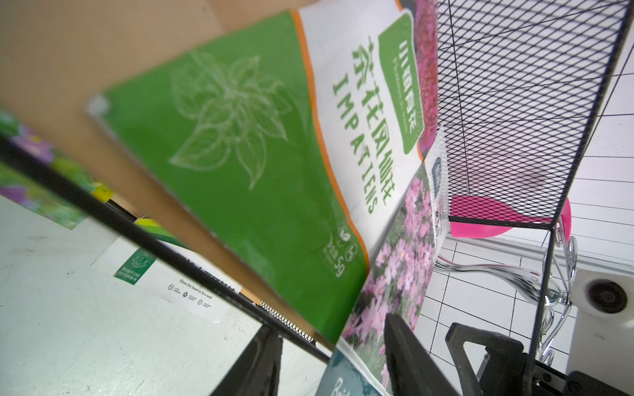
Query: what is distance of the spot at x=156, y=368 to the camera
Tell me briefly.
Result: I'd say 19.4 cm.
Query: what is distance of the spot at x=345, y=104 to the camera
Tell me briefly.
Result: I'd say 7.0 cm.
Query: what is distance of the spot at x=140, y=309 to the camera
Tell me briefly.
Result: I'd say 17.9 cm.
Query: what is distance of the spot at x=198, y=378 to the camera
Tell me briefly.
Result: I'd say 22.6 cm.
Query: what is distance of the spot at x=432, y=162 to the camera
Tell me briefly.
Result: I'd say 14.1 cm.
Query: what is distance of the spot at x=251, y=72 to the camera
Tell me briefly.
Result: I'd say 4.7 cm.
